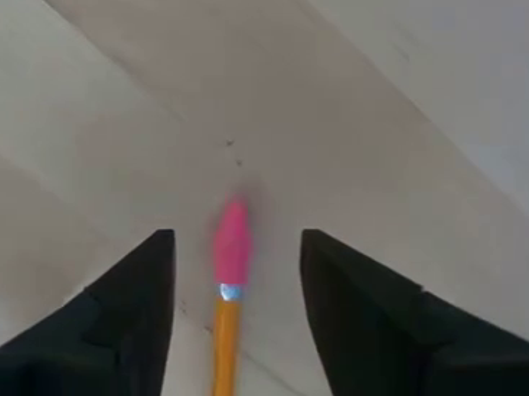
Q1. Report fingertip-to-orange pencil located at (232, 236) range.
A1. 0.04 m.

